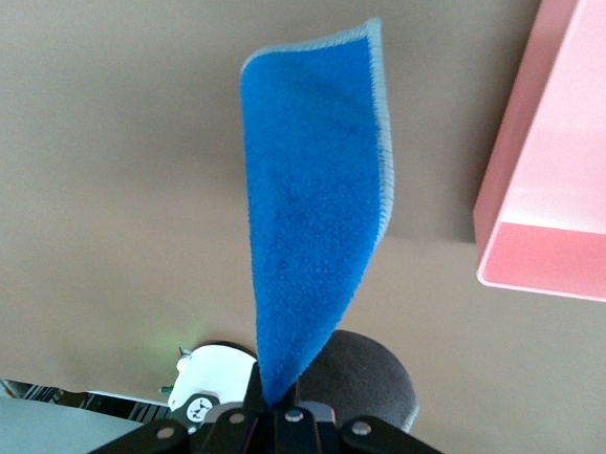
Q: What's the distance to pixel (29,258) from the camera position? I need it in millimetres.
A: Maybe 653 millimetres.
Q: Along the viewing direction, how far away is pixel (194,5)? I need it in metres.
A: It's about 0.382 metres away.
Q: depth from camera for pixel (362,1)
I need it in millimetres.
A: 354 millimetres or so.
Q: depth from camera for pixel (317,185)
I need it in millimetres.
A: About 152 millimetres from the camera.
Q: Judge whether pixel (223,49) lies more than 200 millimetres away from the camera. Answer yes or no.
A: yes
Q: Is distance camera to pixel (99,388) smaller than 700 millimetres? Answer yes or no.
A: no
